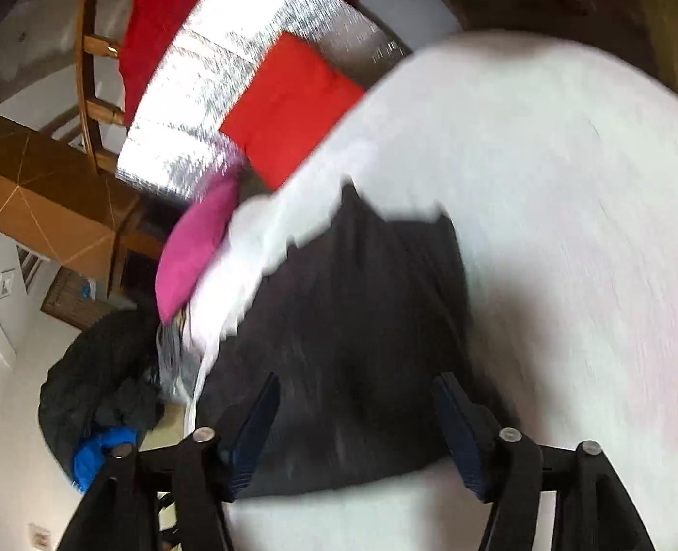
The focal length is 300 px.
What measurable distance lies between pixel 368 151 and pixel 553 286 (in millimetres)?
369

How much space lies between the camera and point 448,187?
285mm

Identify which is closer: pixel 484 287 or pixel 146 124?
pixel 484 287

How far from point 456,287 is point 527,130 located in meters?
0.18

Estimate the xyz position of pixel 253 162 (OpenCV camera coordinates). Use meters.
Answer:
(-0.270, -0.357, 0.859)

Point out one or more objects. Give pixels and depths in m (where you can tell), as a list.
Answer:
- dark garment (348,342)
- white sheet (566,197): 0.174 m

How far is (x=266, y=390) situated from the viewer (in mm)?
101

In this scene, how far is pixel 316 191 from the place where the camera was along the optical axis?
552mm

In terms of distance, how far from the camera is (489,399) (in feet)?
0.56

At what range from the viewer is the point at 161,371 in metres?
0.80

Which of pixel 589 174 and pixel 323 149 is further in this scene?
pixel 323 149

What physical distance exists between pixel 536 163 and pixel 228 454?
0.945 feet

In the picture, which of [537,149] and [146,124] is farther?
[146,124]

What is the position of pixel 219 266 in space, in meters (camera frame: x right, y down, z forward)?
(-0.320, -0.027, 0.755)

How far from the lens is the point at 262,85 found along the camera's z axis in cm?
74.5

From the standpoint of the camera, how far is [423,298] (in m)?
0.22

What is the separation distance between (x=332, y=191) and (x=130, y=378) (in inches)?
33.39

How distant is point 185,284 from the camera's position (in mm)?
781
